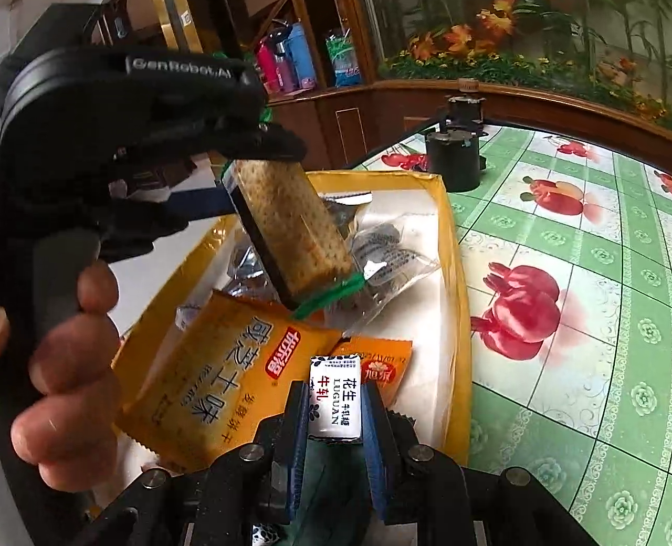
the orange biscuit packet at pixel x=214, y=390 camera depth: 13 cm
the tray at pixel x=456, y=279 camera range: 16 cm
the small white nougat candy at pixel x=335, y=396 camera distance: 11 cm
